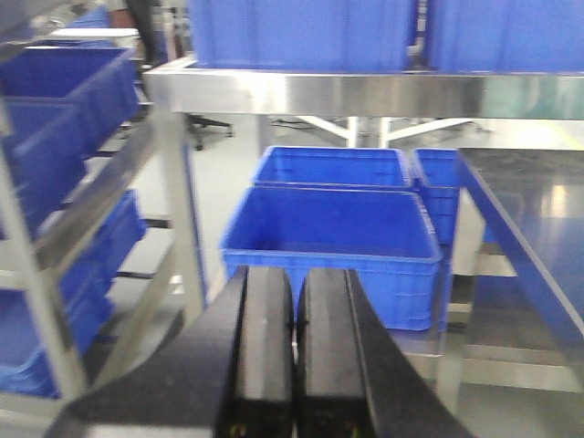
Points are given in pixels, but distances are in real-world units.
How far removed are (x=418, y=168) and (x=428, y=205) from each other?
5.42 inches

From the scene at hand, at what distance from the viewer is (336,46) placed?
65.9 cm

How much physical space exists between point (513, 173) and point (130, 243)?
1.06 meters

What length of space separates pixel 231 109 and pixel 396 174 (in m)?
0.84

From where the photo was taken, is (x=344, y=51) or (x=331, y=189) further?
(x=331, y=189)

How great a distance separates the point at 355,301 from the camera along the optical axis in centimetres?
9.6

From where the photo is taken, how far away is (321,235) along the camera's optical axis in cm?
114.3

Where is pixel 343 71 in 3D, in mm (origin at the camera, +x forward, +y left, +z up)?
(655, -89, 182)

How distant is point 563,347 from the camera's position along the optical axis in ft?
1.10

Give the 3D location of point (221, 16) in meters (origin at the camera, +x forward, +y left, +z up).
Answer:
(0.663, 0.088, 0.263)

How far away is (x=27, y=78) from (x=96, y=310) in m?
0.74

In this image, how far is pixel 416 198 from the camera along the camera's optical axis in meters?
1.05

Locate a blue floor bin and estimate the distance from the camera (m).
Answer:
(333, 239), 1.145 m

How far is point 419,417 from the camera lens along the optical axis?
0.207ft

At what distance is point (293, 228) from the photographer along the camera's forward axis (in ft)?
3.73

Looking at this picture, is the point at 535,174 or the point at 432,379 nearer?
the point at 535,174

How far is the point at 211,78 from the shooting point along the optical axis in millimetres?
644

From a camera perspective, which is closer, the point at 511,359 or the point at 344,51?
the point at 344,51
